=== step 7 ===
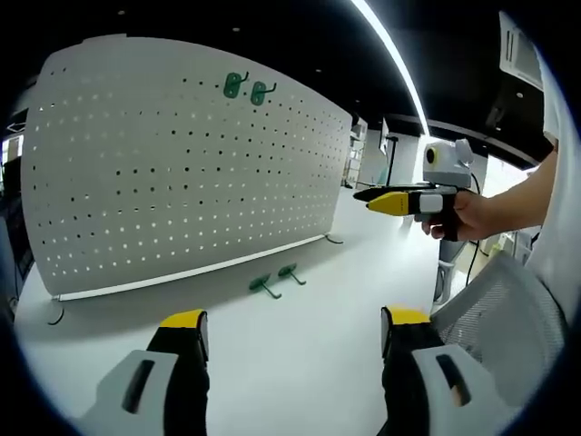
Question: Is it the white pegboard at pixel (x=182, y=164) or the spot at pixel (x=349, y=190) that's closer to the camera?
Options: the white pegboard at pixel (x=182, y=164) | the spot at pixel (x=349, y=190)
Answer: the white pegboard at pixel (x=182, y=164)

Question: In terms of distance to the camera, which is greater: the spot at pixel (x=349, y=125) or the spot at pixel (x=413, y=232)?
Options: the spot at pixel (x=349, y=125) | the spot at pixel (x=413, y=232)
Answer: the spot at pixel (x=413, y=232)

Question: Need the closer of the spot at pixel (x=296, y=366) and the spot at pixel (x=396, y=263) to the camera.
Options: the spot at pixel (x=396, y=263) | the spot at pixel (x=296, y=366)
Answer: the spot at pixel (x=296, y=366)

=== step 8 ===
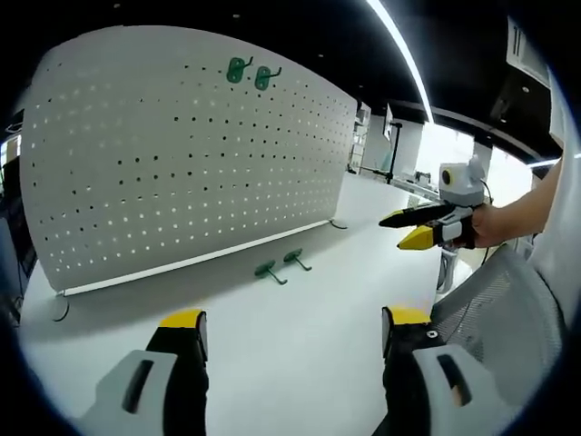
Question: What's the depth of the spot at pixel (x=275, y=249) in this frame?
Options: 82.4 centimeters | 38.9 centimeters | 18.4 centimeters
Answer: 38.9 centimeters

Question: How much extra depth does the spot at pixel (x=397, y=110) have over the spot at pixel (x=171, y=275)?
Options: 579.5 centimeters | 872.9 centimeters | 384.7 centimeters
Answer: 384.7 centimeters

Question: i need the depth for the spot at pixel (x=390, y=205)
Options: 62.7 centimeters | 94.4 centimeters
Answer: 94.4 centimeters

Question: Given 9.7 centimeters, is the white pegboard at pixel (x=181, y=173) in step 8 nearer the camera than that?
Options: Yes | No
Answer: No

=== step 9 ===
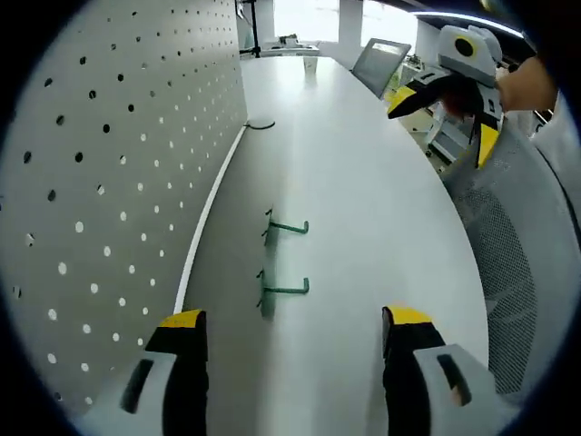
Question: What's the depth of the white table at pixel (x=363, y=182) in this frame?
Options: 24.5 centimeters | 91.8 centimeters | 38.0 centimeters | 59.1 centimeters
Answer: 24.5 centimeters

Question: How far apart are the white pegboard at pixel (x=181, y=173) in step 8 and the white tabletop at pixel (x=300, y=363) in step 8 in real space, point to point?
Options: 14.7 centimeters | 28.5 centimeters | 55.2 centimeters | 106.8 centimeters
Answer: 28.5 centimeters

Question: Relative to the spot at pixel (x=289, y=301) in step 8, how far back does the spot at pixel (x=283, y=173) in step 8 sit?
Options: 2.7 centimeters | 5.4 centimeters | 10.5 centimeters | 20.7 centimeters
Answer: 10.5 centimeters

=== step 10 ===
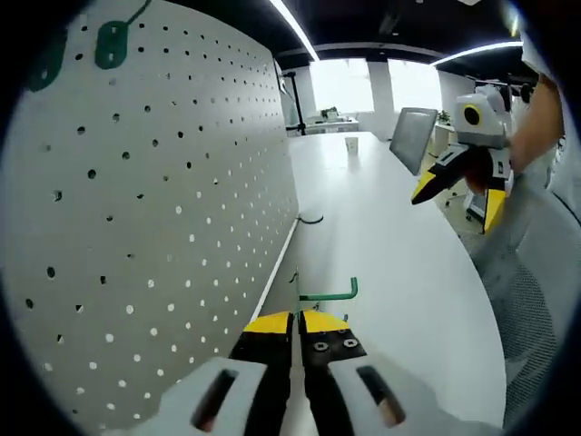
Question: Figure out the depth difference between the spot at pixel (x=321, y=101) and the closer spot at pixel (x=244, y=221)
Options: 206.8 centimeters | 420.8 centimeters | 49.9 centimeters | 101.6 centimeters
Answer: 420.8 centimeters

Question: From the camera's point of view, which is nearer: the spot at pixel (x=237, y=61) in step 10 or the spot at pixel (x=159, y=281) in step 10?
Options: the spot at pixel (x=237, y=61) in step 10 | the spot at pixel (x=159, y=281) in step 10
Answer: the spot at pixel (x=159, y=281) in step 10

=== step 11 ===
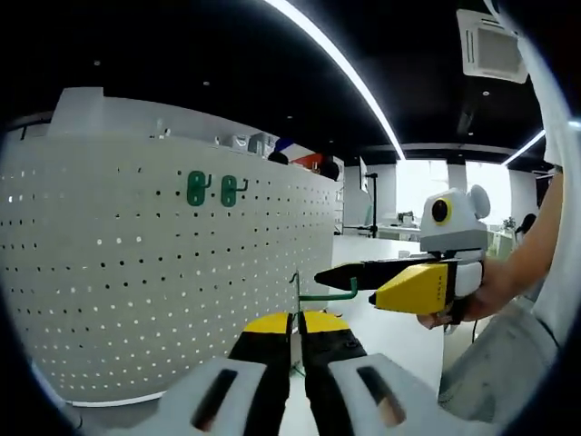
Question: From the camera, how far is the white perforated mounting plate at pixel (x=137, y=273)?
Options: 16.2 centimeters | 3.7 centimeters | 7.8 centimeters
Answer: 16.2 centimeters

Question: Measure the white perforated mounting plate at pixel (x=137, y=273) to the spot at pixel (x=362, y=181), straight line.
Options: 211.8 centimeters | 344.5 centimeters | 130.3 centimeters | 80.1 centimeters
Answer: 211.8 centimeters

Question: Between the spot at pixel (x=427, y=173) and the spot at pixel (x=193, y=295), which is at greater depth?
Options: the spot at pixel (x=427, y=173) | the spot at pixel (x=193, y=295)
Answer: the spot at pixel (x=427, y=173)

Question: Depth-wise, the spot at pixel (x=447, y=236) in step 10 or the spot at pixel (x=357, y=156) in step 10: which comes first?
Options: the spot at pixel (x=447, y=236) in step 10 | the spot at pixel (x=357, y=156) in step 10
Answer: the spot at pixel (x=447, y=236) in step 10

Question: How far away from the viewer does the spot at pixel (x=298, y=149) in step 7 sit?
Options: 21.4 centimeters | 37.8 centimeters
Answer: 37.8 centimeters

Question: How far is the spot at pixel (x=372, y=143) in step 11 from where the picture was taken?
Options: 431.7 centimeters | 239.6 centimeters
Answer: 431.7 centimeters

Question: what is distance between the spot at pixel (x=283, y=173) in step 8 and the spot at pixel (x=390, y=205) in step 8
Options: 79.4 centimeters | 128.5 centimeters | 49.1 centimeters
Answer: 79.4 centimeters

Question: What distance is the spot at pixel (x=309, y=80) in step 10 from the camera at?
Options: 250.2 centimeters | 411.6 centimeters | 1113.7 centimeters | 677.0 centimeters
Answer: 411.6 centimeters

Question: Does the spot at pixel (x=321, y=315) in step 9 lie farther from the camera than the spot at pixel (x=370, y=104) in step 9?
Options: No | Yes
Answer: No

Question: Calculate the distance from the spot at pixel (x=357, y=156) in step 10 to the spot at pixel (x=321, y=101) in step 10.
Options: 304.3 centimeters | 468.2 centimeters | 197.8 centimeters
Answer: 468.2 centimeters

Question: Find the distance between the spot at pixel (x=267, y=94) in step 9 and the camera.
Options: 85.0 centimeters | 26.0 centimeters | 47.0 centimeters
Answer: 47.0 centimeters

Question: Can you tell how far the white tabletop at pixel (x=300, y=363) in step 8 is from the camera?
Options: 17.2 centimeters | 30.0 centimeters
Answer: 17.2 centimeters

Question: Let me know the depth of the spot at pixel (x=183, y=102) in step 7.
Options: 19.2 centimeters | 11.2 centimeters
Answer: 19.2 centimeters

